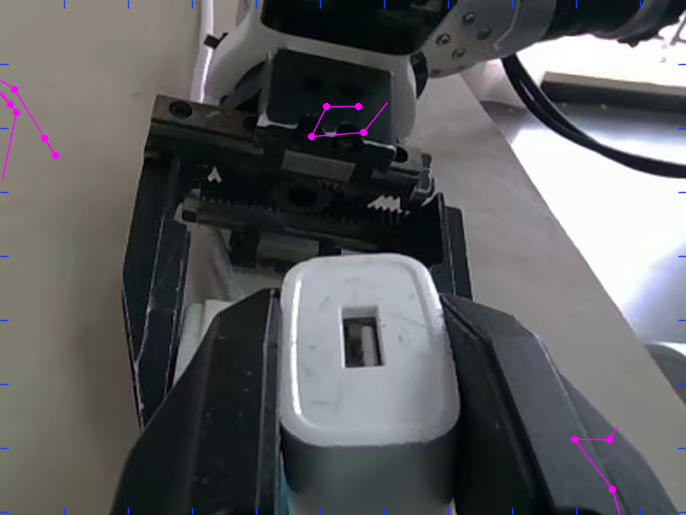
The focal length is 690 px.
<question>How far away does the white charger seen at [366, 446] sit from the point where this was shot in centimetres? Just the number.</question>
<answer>7.7</answer>
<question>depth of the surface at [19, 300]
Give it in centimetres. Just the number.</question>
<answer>19.3</answer>
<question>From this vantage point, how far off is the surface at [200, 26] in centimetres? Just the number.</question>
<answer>35.0</answer>
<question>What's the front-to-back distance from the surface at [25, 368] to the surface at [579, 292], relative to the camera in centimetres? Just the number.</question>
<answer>7.5</answer>
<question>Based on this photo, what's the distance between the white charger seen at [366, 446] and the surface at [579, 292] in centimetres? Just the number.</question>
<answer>19.4</answer>
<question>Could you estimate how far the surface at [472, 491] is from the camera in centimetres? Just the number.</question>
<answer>7.8</answer>
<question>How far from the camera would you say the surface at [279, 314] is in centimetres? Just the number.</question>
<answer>9.3</answer>
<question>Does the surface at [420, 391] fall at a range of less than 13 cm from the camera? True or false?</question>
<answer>True.</answer>
